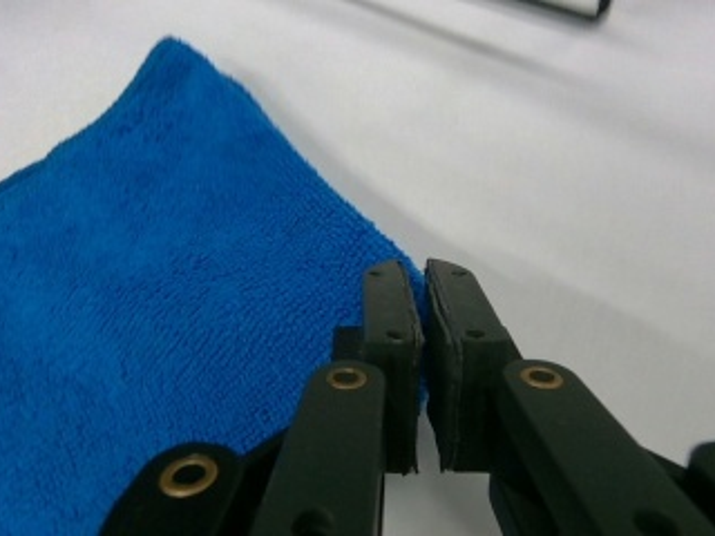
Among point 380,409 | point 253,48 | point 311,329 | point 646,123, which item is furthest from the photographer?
point 253,48

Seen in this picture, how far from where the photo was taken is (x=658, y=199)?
0.132 metres

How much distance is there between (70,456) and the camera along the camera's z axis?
4.29 inches

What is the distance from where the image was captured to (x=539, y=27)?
0.171 m

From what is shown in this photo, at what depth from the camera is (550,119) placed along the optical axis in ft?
0.500

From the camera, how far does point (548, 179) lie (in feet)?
0.469

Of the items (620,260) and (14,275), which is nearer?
(620,260)

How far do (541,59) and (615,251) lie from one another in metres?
0.077

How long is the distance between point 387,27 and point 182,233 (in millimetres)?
113

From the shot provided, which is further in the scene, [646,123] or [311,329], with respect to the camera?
[646,123]

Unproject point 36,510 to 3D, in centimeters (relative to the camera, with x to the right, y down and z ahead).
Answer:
(-6.6, 5.0, 10.1)

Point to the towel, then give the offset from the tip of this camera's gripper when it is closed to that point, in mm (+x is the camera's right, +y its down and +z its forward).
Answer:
[119, 336], offset (-76, 12, 20)

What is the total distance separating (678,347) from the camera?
0.375 feet

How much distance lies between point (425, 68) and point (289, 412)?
13.2cm

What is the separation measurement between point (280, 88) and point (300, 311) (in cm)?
10.6

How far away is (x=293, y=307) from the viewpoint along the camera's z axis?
0.396 feet

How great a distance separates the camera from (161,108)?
179mm

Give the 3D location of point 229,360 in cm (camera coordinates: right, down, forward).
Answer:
(-3.1, 2.2, 11.7)
